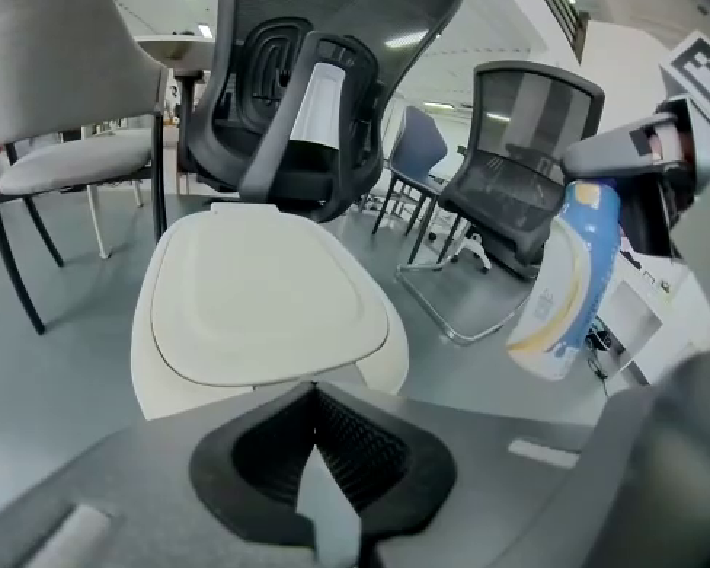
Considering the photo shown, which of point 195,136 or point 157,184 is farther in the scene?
point 157,184

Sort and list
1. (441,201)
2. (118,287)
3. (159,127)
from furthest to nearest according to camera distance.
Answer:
(441,201)
(118,287)
(159,127)

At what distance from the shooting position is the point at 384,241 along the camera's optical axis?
1430mm

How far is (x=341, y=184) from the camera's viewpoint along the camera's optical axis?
1.529 feet

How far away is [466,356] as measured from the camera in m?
0.820

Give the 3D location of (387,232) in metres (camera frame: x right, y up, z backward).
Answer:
(0.242, 0.371, -1.583)

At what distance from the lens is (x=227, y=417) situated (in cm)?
6.5

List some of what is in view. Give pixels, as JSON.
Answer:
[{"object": "bottle", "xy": [566, 280]}]

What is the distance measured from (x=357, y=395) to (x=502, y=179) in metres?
0.951

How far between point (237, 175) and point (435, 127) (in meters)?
1.400

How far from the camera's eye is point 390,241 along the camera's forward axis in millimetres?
1475

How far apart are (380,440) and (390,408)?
0.016 meters

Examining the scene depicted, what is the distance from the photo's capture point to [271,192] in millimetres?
416

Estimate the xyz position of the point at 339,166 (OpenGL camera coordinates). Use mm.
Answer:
(-26, 252, -439)

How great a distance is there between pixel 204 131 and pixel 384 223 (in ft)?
5.001

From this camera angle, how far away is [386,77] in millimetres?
412

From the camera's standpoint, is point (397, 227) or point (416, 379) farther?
point (397, 227)

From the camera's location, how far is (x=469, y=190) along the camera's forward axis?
0.834 meters
